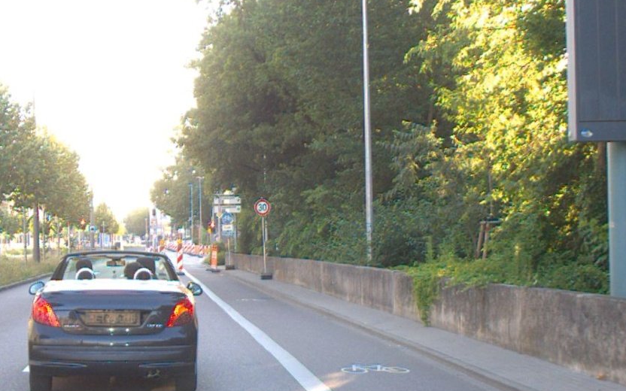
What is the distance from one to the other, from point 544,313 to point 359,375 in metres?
2.39

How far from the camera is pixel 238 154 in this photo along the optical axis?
58704 millimetres

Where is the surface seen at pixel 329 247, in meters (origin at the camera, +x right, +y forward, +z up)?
(0.43, 33.62, -1.38)

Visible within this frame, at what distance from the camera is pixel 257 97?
1741 inches

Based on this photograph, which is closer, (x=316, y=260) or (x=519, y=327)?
(x=519, y=327)

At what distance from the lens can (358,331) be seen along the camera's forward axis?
66.9ft

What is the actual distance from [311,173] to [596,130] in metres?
29.0

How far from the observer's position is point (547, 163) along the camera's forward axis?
2011 centimetres

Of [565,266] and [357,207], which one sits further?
[357,207]

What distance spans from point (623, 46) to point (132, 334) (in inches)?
235

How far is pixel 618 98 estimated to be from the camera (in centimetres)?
1320

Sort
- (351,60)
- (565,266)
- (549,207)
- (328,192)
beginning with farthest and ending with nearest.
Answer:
1. (328,192)
2. (351,60)
3. (549,207)
4. (565,266)

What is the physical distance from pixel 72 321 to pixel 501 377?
4.66 meters

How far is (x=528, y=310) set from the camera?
49.4ft

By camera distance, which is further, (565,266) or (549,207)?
(549,207)

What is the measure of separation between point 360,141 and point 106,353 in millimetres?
21533

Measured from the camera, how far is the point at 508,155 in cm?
2067

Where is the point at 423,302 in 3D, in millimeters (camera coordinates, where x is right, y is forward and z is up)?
(1823, 20399, -1700)

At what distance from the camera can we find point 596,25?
1307 cm

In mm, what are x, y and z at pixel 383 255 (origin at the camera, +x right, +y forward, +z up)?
(1657, 29132, -1359)

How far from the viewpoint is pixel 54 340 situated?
11.2 metres

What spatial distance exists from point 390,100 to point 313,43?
2410 mm

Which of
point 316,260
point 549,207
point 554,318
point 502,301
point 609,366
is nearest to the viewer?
point 609,366
